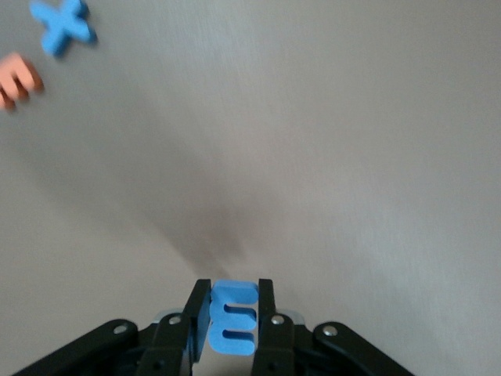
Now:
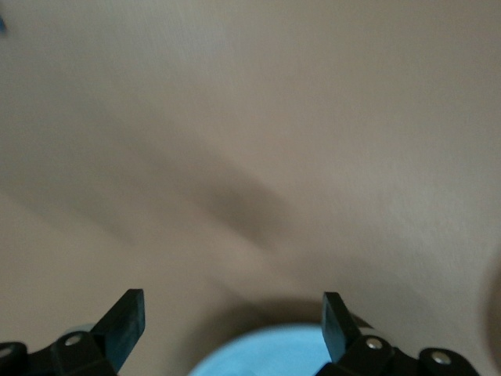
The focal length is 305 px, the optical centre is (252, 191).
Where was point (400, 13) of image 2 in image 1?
[482, 154]
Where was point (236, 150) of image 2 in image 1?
[297, 242]
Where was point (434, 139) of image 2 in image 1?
[488, 274]
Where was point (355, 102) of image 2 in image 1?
[421, 224]
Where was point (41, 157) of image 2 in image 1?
[101, 206]
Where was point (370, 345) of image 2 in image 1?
on the gripper
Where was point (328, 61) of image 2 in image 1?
[405, 181]
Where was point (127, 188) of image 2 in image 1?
[180, 254]
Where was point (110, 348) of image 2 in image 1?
on the gripper
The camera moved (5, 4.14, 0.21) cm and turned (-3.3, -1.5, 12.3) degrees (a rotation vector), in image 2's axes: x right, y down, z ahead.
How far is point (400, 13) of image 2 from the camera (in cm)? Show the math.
Match in image 1: (482, 154)
Lens distortion: small
Without the rotation = (482, 154) rotated by (3.3, 1.5, -12.3) degrees = (482, 84)
Shift in x = 482 − 400 = 82 px
Pixels from centre = 482 − 252 = 230 px
Depth = (focal length × move right − pixels from centre × move ahead) ÷ shift = (305 × 5 − 230 × 0.21) ÷ 82 = (1525 − 48.3) ÷ 82 = 1476.7 ÷ 82 = 18.0 cm
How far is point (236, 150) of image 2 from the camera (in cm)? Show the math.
Match in image 1: (297, 242)
Lens distortion: small
Without the rotation = (297, 242) rotated by (3.3, 1.5, -12.3) degrees = (313, 213)
Shift in x = 313 − 236 = 77 px
Pixels from centre = 313 − 252 = 61 px
Depth = (focal length × move right − pixels from centre × move ahead) ÷ shift = (305 × 5 − 61 × 0.21) ÷ 77 = (1525 − 12.81) ÷ 77 = 1512.19 ÷ 77 = 19.6 cm
